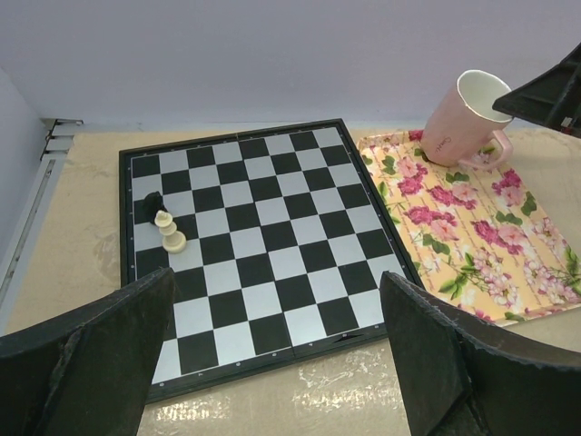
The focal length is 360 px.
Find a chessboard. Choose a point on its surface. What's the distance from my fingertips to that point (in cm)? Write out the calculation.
Where the fingertips would meet: pixel (276, 279), depth ≈ 14.8 cm
Chessboard: pixel (254, 236), depth ≈ 40.9 cm
Forward = object depth - fingertip depth = 40.9 - 14.8 = 26.1 cm
Right of the fingertips ≈ -4.0 cm
Down from the fingertips ≈ -0.6 cm
Straight-line distance = √(forward² + right² + down²) = √(26.1² + (-4.0)² + (-0.6)²) = 26.4 cm
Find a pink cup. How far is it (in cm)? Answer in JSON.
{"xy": [463, 123], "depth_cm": 42.7}
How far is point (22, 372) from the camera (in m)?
0.065
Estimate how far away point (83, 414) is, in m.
0.084
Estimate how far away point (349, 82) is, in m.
0.525
